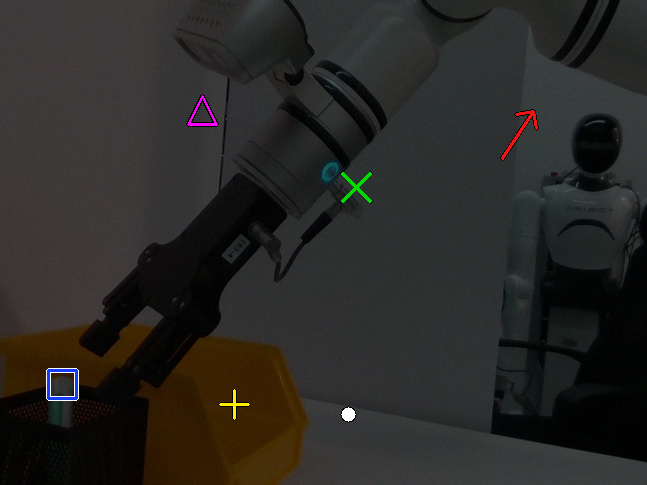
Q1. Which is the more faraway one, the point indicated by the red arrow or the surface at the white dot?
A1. The point indicated by the red arrow

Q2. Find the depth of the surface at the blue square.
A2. 39.5 centimeters

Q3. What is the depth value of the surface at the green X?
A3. 81.5 centimeters

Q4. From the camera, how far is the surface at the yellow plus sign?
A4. 54.2 centimeters

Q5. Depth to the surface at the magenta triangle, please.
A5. 82.5 centimeters

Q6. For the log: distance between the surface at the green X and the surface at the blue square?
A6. 50.0 centimeters

